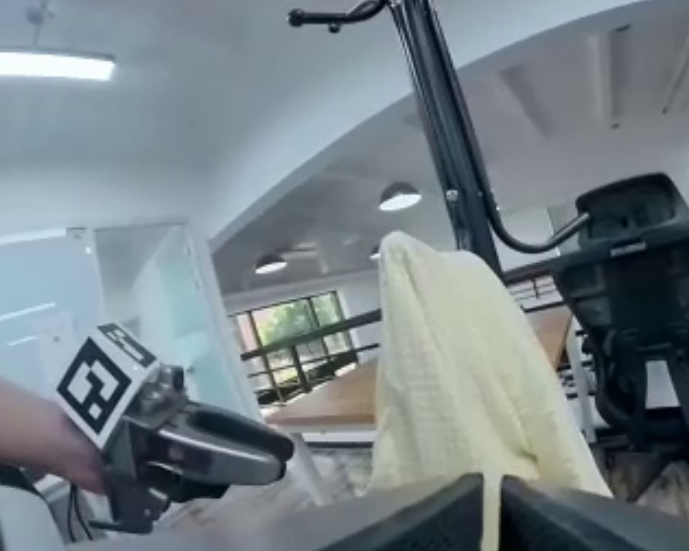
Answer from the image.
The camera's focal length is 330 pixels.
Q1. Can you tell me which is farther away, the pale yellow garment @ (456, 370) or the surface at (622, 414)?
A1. The surface at (622, 414)

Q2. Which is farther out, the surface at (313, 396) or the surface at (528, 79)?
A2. The surface at (528, 79)

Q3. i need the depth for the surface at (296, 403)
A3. Around 4.2 ft

